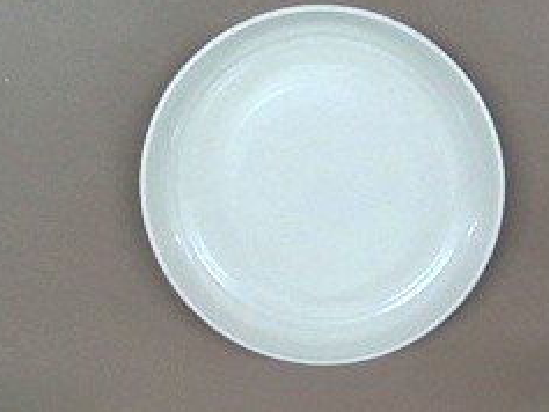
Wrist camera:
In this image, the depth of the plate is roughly 50.9 cm.
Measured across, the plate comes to 19.9 cm.
